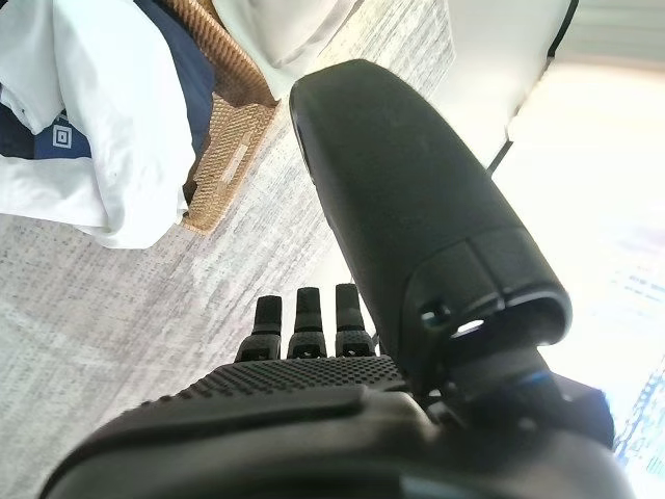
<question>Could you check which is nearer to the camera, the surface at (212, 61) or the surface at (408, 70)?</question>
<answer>surface at (212, 61)</answer>
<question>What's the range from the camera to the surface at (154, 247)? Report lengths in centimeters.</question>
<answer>91.5</answer>
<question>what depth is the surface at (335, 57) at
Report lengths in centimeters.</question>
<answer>111.2</answer>
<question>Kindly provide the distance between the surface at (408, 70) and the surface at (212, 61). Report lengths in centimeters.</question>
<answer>115.8</answer>
